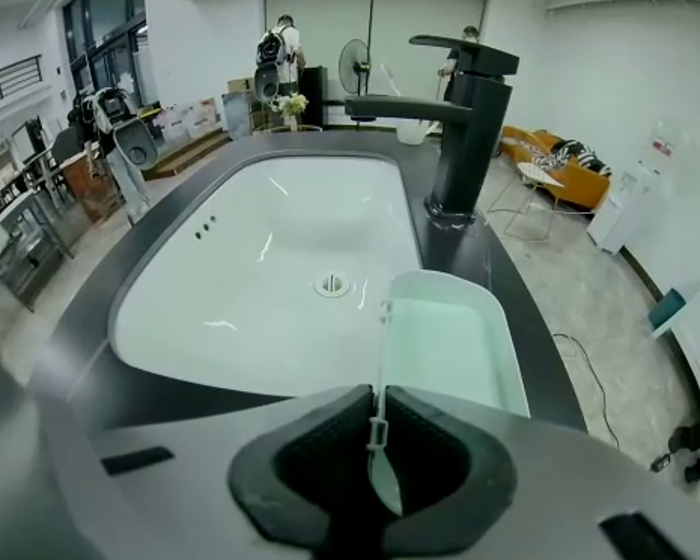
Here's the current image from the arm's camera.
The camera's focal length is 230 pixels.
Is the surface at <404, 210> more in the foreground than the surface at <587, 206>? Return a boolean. True
